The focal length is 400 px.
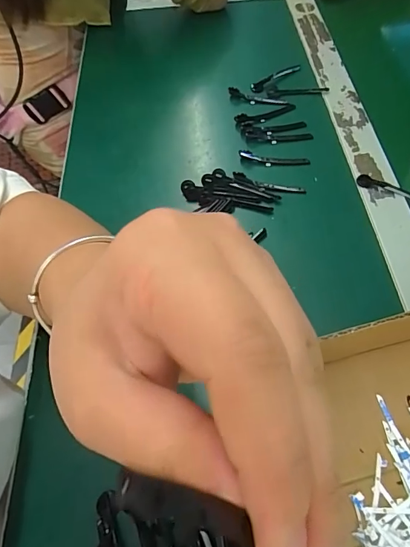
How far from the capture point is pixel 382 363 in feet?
0.964

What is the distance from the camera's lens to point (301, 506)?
7.9 cm

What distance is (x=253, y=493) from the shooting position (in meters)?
0.078

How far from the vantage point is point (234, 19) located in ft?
1.873

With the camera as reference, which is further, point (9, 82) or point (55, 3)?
point (9, 82)

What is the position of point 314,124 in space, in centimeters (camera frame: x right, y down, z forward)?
(12.3, -16.6, 42.8)

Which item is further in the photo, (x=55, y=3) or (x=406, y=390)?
(x=55, y=3)

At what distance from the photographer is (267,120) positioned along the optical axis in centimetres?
43.8

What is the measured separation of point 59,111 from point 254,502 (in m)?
0.724

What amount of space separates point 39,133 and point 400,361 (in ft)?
2.180

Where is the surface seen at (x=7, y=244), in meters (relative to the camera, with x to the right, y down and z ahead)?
(-0.123, -0.020, 0.263)

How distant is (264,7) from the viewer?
1.851 feet

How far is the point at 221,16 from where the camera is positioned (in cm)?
57.1

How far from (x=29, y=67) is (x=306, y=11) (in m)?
0.426

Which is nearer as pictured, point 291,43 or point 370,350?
point 370,350

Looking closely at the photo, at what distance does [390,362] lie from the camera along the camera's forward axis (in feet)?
0.963

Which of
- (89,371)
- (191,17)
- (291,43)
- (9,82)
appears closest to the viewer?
(89,371)

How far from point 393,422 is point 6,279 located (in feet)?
0.895

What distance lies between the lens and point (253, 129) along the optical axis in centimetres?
43.3

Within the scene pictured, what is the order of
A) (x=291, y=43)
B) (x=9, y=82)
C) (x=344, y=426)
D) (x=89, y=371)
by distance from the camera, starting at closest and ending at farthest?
(x=89, y=371), (x=344, y=426), (x=291, y=43), (x=9, y=82)

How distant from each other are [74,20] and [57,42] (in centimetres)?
5.5

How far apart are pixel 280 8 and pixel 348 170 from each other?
1.095 feet

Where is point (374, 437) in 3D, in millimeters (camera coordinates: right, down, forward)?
(115, 109, 272)
